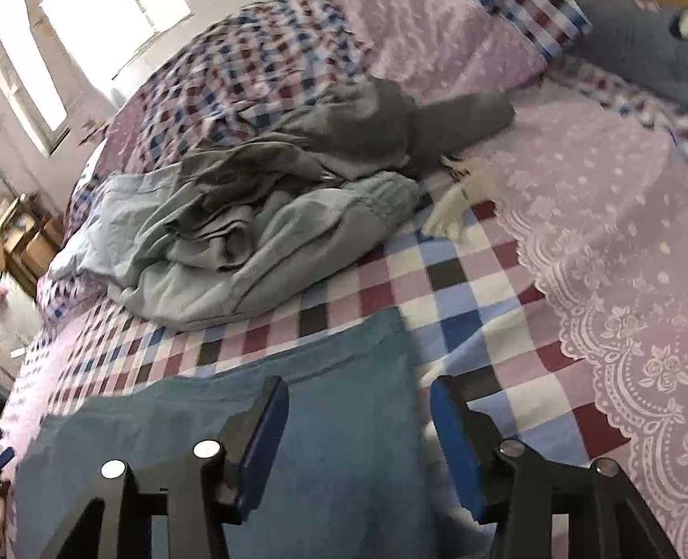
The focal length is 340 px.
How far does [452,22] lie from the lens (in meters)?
0.38

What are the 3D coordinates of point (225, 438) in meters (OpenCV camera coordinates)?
(-0.032, 0.042, 0.078)

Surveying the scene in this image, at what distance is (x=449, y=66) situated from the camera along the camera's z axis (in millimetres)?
422

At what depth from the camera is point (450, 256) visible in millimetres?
225

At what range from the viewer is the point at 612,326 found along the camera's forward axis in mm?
131

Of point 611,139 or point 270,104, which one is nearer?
point 611,139

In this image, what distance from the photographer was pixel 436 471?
0.12 m

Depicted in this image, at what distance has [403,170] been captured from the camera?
0.30m

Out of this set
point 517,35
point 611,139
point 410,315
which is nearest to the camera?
point 410,315

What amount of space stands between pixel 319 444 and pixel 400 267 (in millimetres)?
136

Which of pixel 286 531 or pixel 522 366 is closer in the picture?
pixel 286 531

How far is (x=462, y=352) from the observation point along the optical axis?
0.542 feet

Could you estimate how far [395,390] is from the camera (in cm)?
16.1

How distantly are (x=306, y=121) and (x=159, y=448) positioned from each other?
344mm

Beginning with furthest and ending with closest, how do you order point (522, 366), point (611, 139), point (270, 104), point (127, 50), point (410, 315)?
1. point (127, 50)
2. point (270, 104)
3. point (611, 139)
4. point (410, 315)
5. point (522, 366)

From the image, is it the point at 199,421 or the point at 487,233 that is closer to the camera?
the point at 199,421

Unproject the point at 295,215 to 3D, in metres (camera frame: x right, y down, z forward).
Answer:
(-0.037, -0.048, 0.251)

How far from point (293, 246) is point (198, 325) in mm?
122

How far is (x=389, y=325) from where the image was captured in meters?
0.20

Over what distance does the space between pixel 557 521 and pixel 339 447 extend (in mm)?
102

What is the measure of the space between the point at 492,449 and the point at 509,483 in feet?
0.04

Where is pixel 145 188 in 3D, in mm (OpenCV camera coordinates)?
(-410, -190, 592)

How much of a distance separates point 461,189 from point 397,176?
0.06 metres
